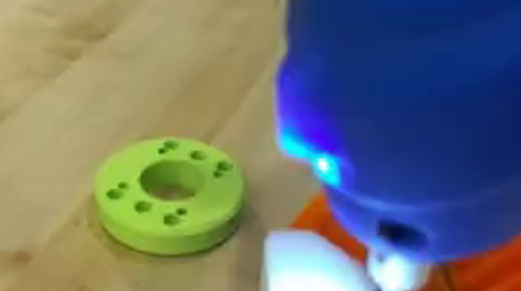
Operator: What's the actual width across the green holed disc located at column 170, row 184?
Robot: Maybe 8.4 centimetres.
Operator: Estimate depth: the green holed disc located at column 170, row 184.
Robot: It's roughly 42.7 centimetres from the lens.
